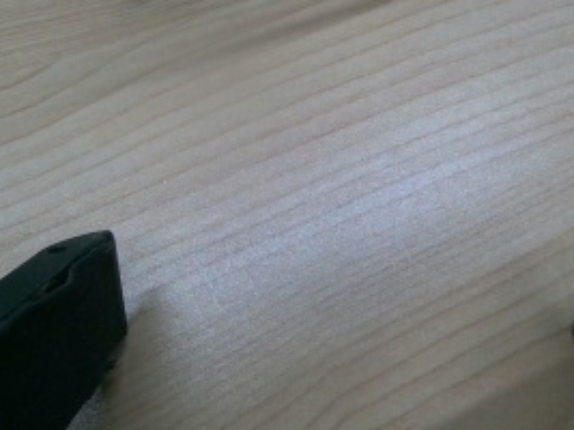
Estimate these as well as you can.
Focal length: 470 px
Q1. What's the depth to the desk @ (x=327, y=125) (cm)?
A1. It's about 12.1cm away.

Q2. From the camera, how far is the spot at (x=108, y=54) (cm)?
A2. 13.4cm, roughly.

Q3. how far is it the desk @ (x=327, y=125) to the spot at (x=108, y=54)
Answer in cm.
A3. ~6.7cm

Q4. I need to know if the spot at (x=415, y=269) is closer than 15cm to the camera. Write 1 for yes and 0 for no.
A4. 1

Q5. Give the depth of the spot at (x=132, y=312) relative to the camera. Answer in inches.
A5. Looks like 3.9in.

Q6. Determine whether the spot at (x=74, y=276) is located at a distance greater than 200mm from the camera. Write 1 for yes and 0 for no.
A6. 0

